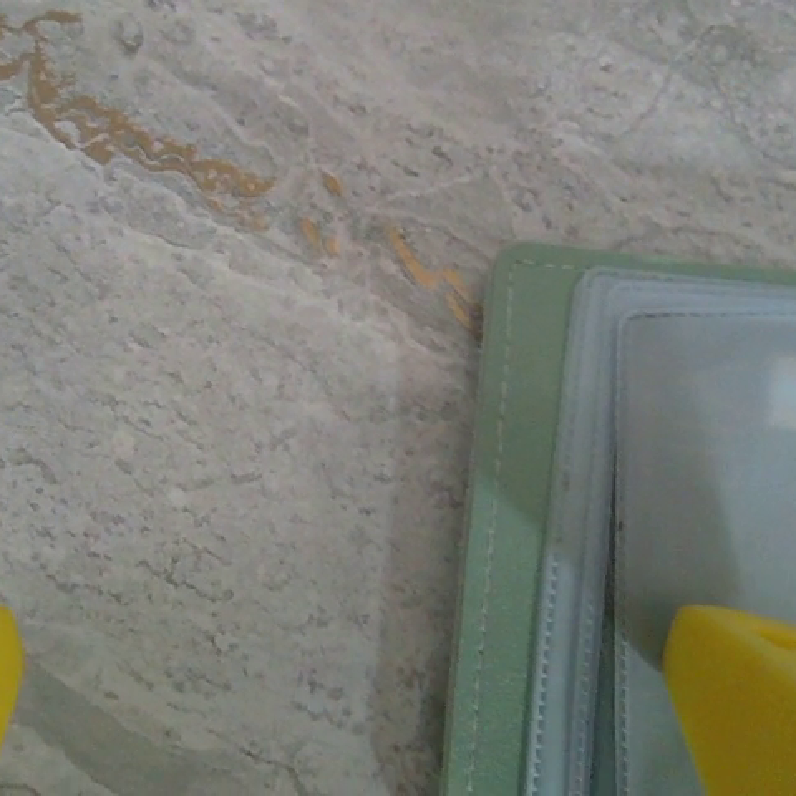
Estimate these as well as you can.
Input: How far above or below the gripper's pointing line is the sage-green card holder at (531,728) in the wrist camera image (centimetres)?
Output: 1.7 centimetres down
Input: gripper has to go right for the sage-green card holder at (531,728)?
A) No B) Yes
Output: B
